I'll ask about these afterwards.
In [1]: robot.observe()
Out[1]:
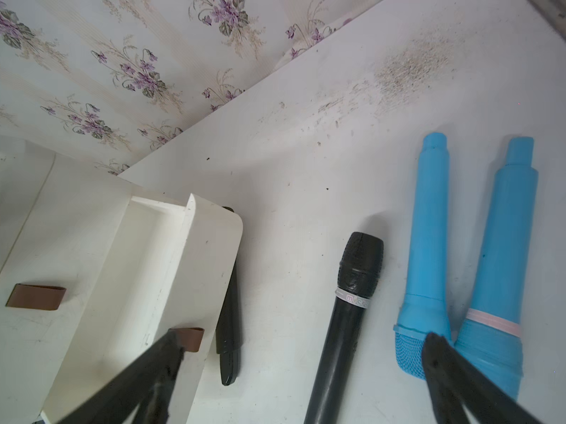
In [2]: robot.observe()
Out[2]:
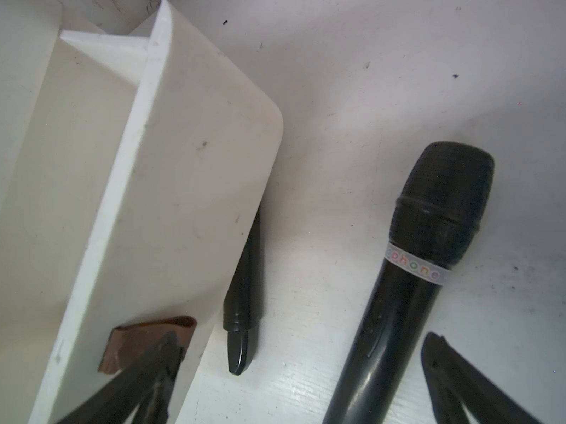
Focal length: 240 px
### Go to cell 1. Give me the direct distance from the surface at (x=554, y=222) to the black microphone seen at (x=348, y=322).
8.4 in

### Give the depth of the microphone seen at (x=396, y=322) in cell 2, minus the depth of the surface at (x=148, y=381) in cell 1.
1.9 in

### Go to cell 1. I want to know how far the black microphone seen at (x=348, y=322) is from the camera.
9.8 in

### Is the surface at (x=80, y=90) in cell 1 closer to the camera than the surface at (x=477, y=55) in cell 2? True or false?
false

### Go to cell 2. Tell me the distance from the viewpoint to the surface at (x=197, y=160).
4.5 in

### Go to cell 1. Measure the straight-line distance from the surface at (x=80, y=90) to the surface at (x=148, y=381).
27.5 in

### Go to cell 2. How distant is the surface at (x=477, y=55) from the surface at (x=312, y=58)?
5.4 in

